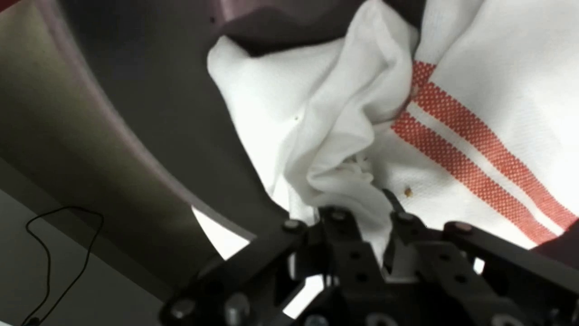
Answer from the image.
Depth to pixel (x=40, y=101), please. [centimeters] 129.8
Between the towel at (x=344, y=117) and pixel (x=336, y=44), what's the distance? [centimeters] 3.6
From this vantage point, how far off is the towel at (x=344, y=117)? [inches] 5.7
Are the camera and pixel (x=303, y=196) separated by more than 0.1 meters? yes
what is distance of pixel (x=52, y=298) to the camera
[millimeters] 1471
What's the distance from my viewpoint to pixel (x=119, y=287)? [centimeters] 183.3
